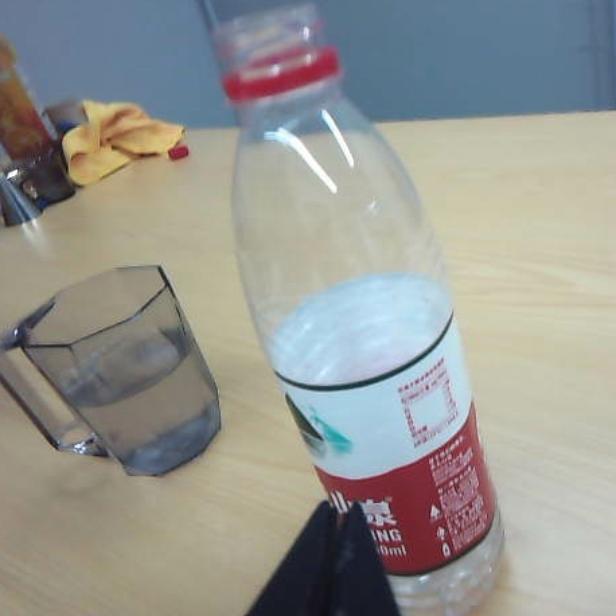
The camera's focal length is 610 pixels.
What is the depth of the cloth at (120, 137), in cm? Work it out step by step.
Actual span: about 10.1 cm
Edge pixels: (107, 103), (130, 162)
Span in the image = sqrt((130 - 107)^2 + (162 - 103)^2) = 63 px
Distance = focal length * actual span / span in the image = 610 * 10.1 / 63 = 97.8 cm
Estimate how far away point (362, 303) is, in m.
0.170
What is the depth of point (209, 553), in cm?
29.7
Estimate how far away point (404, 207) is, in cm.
17.6
